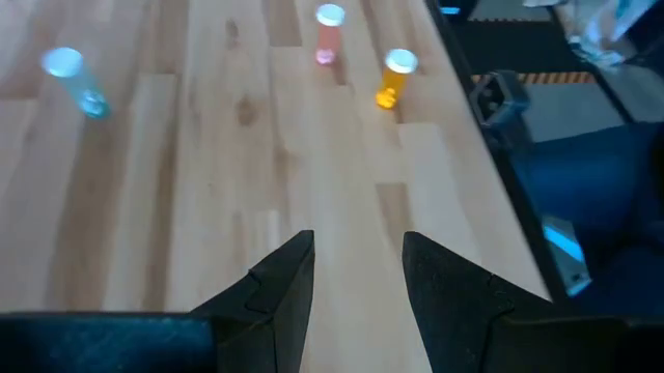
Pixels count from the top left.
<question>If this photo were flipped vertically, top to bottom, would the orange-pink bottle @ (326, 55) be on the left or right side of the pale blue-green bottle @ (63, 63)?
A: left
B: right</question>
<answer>B: right</answer>
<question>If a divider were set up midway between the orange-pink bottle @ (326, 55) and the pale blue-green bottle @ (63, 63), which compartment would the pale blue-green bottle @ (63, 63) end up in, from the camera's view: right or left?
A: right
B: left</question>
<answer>B: left</answer>
